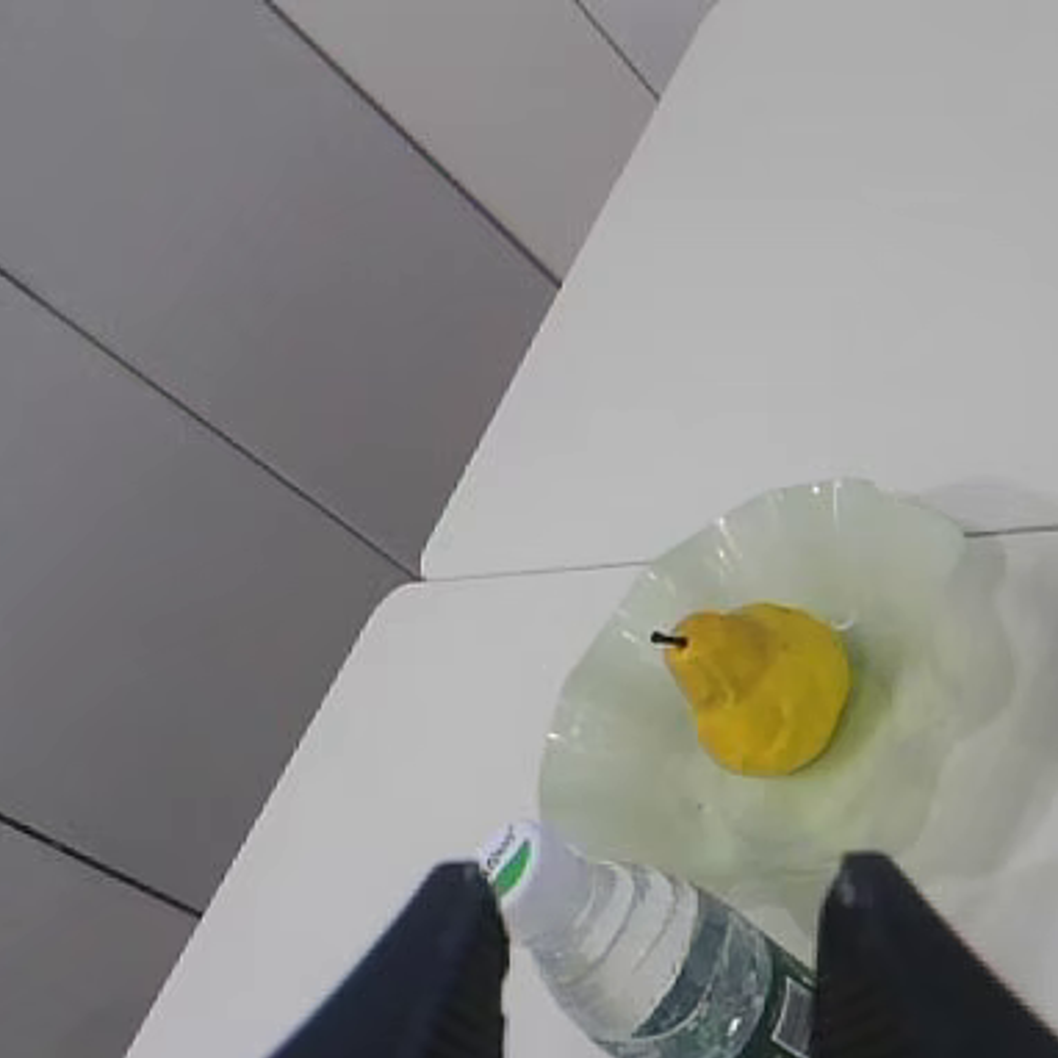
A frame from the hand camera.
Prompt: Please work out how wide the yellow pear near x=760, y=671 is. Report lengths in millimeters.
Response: 70 mm.

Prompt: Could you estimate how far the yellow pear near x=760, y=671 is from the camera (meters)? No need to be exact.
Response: 0.56 m.

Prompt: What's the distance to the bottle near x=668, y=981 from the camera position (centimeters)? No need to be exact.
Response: 40 cm.

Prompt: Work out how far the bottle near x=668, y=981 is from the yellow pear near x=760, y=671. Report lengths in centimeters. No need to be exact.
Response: 18 cm.

